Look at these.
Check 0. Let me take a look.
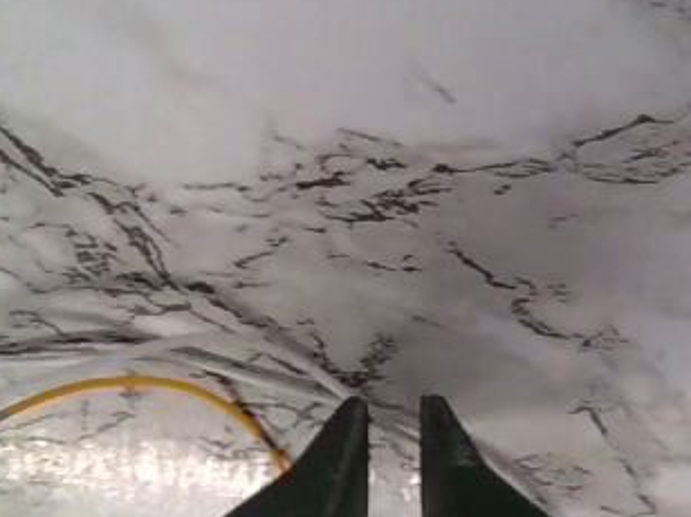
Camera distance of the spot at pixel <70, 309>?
0.149 meters
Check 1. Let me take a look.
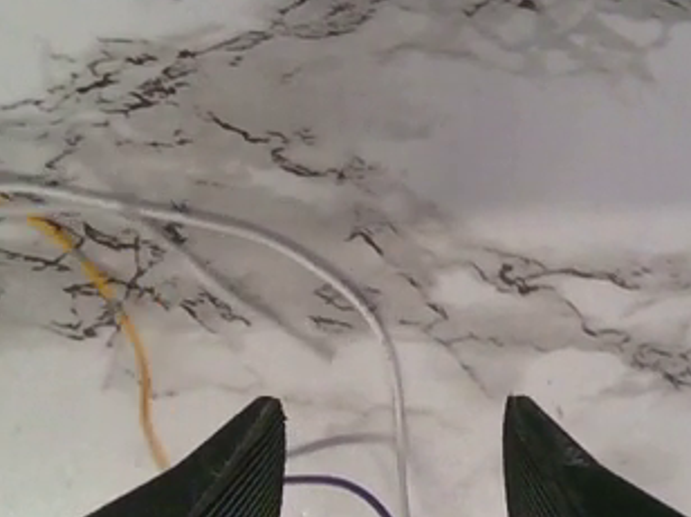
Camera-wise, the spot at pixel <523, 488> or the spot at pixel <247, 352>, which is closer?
the spot at pixel <523, 488>
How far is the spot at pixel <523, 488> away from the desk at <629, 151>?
0.095 meters
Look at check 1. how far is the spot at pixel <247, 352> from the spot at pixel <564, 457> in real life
0.097 meters
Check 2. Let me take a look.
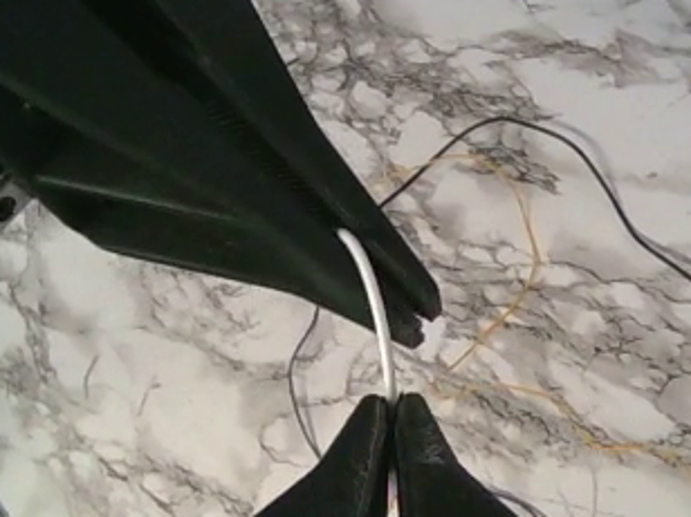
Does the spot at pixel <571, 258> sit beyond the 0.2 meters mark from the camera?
yes
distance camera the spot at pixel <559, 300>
0.488 meters
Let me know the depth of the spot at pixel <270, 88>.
0.151 meters
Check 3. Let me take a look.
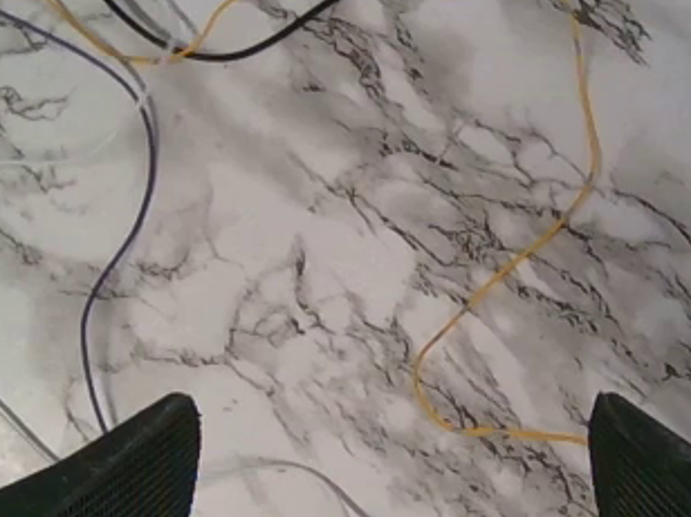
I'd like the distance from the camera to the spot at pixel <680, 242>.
0.284 meters
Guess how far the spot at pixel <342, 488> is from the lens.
0.289 meters
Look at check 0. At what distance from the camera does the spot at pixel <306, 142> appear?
0.139 meters
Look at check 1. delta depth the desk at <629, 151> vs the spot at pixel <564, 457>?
0.075 meters
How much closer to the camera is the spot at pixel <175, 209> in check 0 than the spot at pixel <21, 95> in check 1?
0.041 meters
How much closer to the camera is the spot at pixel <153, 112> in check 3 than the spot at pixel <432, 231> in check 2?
0.222 meters
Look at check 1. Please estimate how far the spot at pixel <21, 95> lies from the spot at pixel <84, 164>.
0.018 meters
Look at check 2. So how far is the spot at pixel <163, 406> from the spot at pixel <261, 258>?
0.420 meters
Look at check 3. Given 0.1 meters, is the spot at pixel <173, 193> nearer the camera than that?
no
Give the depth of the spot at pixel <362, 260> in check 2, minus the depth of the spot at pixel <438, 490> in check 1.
-0.043 meters
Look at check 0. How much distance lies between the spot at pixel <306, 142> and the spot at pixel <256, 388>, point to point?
0.044 meters
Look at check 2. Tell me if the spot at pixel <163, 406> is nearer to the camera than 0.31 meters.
no
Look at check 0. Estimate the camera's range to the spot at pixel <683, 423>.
0.152 meters
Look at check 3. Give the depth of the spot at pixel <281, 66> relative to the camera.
0.320 meters
